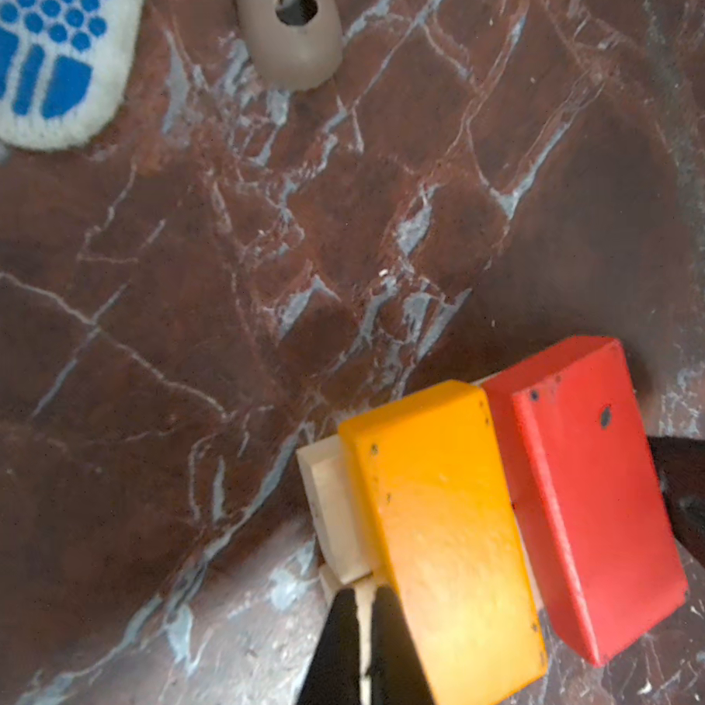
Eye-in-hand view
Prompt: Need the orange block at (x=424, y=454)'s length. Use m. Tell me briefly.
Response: It measures roughly 0.059 metres.

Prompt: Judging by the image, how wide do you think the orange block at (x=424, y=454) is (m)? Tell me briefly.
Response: Just about 0.028 metres.

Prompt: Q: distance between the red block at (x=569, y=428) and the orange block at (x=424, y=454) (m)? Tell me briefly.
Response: Close to 0.033 metres.

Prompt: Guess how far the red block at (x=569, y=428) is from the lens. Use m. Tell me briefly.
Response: 0.109 metres, roughly.

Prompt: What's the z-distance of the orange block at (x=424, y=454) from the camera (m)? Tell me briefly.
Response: It's roughly 0.098 metres from the lens.

